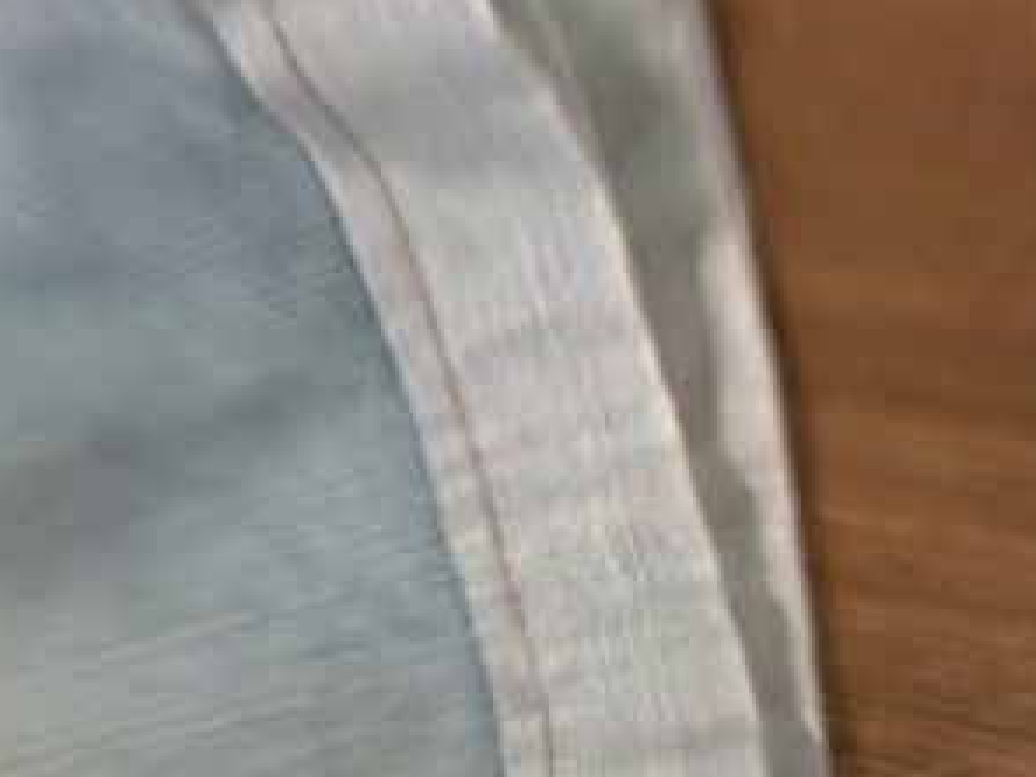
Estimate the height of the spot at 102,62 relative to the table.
roughly 0.0 cm
